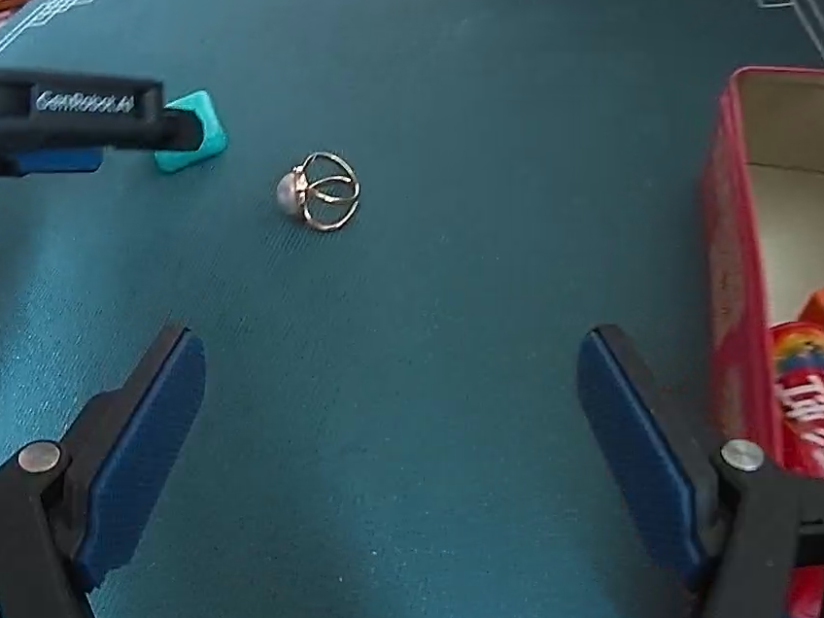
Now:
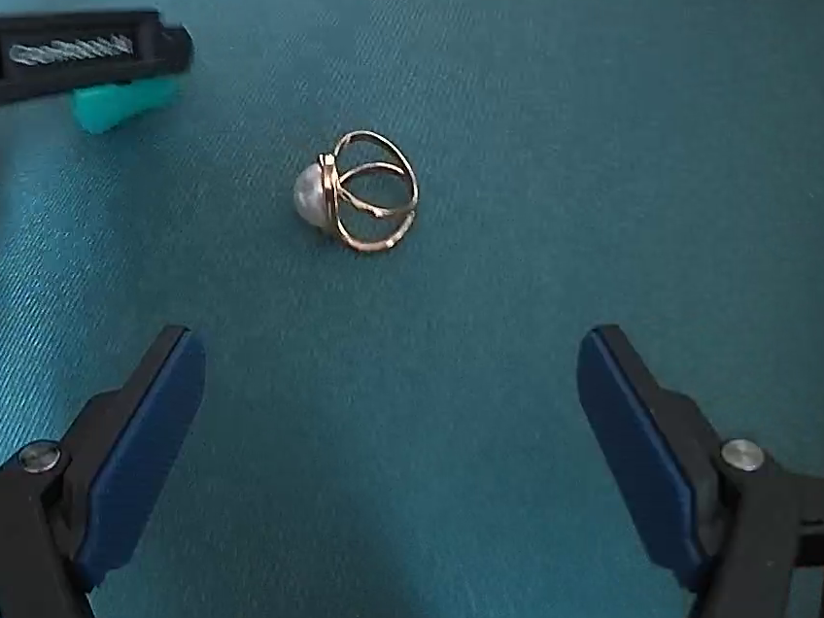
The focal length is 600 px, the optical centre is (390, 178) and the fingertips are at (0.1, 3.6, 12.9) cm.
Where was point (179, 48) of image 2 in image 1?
[178, 120]
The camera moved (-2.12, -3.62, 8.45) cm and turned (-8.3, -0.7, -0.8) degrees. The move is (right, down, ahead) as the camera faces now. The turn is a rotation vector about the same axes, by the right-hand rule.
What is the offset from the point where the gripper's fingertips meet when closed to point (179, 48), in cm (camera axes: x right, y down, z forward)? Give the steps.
In image 1: (178, 120)
Lens distortion: too large to triangulate
Depth by eye ≈ 20.4 cm
Right of the camera ≈ -7.7 cm
Down from the camera ≈ -4.7 cm
Offset = (right, down, depth) − fingertips = (-7.7, -4.7, 20.4) − (0.1, 3.6, 12.9) = (-7.8, -8.3, 7.5) cm
Between the fingers? no
